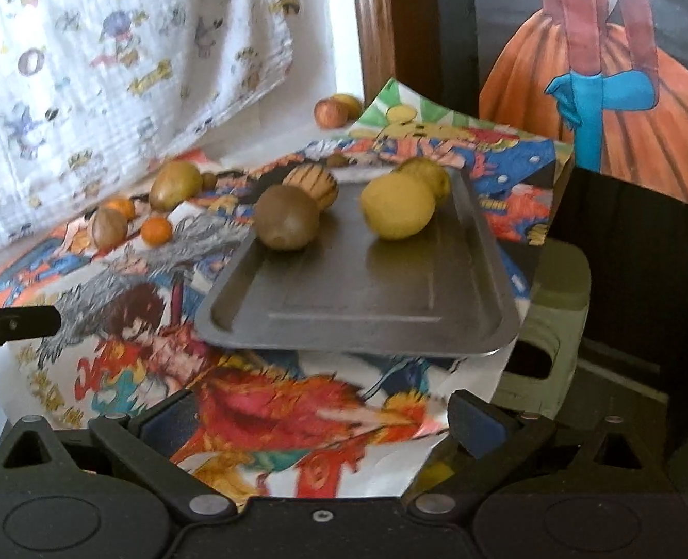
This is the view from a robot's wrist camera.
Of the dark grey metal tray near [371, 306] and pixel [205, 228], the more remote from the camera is pixel [205, 228].
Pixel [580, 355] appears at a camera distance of 94 centimeters.
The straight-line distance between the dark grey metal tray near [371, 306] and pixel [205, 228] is 21 centimeters.
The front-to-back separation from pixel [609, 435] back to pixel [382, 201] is 24 centimeters.
